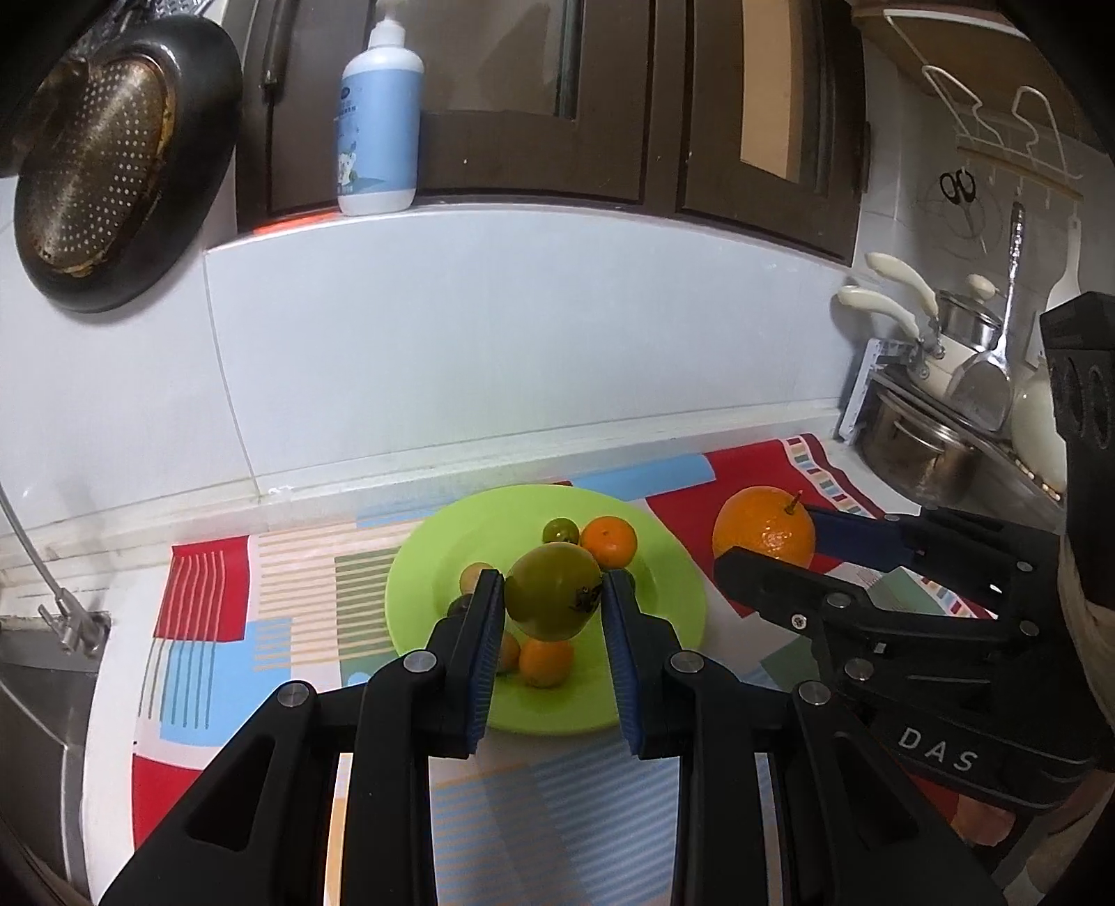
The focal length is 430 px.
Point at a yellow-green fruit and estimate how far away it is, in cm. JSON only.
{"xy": [551, 589], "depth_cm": 10.8}
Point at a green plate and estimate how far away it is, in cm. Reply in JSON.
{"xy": [493, 527], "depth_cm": 33.6}
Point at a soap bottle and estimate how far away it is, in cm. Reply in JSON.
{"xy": [369, 178], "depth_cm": 21.6}
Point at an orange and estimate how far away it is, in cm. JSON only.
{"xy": [764, 520], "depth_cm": 12.9}
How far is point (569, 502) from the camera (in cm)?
35.9
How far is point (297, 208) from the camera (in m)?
0.25
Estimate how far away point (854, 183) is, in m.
0.40
